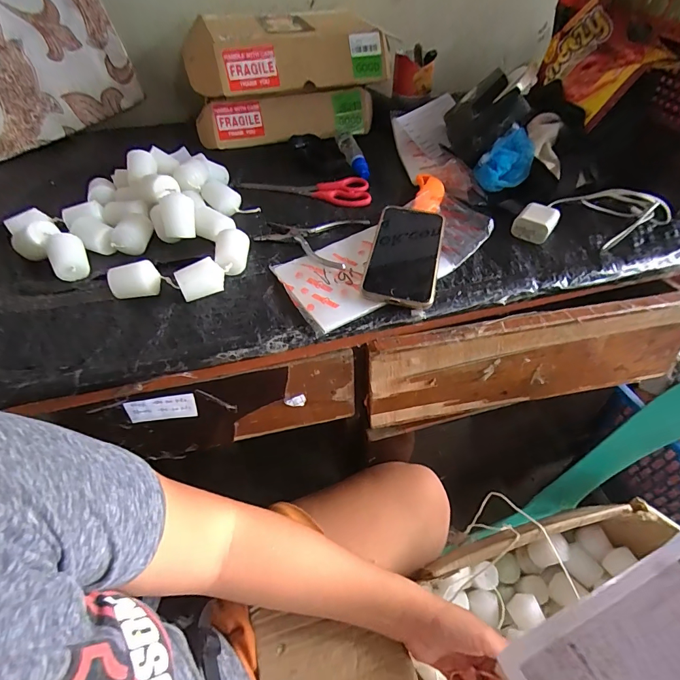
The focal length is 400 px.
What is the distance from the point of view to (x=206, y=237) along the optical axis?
49.9 cm

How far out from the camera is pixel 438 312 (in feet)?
1.41

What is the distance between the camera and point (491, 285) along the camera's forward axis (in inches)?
17.52

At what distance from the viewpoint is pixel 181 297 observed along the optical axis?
433 millimetres

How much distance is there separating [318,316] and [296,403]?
11.4cm

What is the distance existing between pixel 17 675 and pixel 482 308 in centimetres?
44.2

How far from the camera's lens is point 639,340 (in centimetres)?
48.8

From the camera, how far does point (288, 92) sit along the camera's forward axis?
2.044 feet

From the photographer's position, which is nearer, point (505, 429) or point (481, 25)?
point (505, 429)

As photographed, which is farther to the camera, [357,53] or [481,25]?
[481,25]

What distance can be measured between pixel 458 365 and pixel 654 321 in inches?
9.52

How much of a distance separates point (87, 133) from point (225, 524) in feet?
2.34

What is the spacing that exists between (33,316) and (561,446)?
2.699 feet

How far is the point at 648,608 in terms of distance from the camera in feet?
1.02

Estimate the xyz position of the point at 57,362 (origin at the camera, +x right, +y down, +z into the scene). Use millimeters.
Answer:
(-267, 21, 375)

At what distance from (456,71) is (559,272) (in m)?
0.69

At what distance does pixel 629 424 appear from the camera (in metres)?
0.49

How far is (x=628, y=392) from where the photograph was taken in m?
0.68

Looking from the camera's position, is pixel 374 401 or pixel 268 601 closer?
pixel 268 601

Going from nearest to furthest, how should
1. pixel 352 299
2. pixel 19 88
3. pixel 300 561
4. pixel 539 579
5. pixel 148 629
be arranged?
pixel 148 629 < pixel 300 561 < pixel 352 299 < pixel 539 579 < pixel 19 88

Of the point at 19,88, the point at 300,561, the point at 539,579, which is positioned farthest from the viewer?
the point at 19,88

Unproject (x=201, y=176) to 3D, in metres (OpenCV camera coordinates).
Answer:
(-0.184, -0.218, 0.526)

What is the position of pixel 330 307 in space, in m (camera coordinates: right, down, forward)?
(-0.010, -0.034, 0.418)
